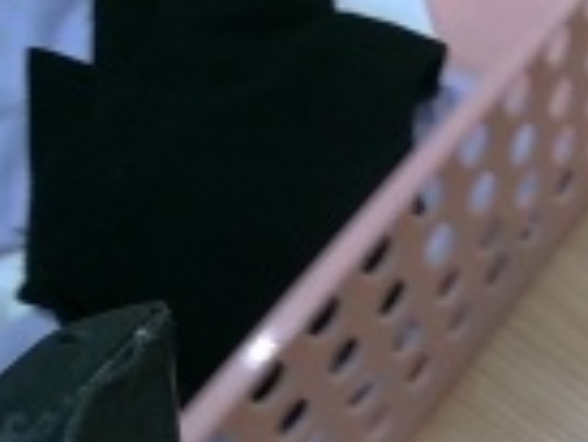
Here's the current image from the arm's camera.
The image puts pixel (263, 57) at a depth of 0.271 meters.
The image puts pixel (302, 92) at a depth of 0.260 meters.
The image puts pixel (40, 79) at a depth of 0.288 meters.
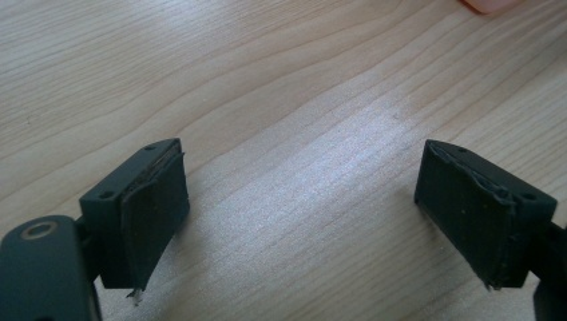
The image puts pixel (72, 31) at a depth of 0.135 meters.
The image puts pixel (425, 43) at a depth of 0.140 meters.
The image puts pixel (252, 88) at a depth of 0.125 meters.
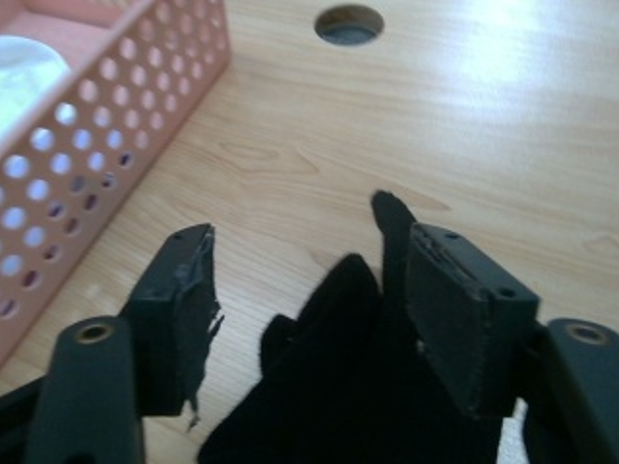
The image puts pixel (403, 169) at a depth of 0.238 meters.
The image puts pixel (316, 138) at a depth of 0.250 meters.
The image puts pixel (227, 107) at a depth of 0.264 meters.
